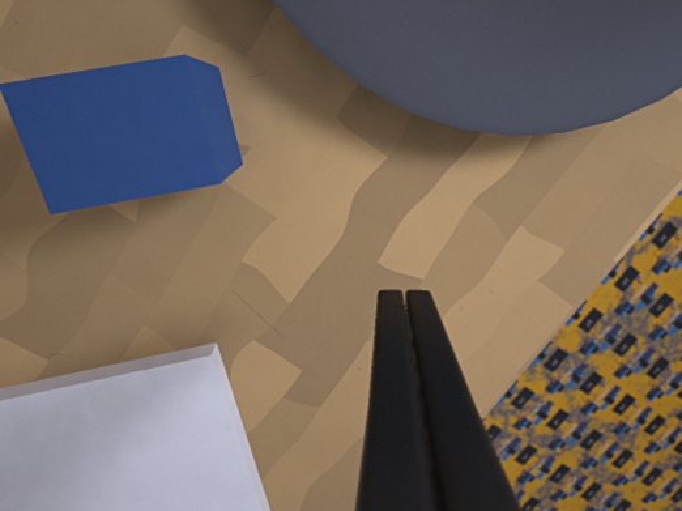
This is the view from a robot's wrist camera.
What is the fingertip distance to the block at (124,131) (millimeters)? That's about 84 mm.
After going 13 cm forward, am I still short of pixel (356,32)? no
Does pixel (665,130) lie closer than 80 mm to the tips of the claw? no
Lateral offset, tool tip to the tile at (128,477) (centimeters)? Just about 10.8 cm to the left.
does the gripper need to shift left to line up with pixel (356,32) yes
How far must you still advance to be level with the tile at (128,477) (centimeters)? It's 2.4 cm.
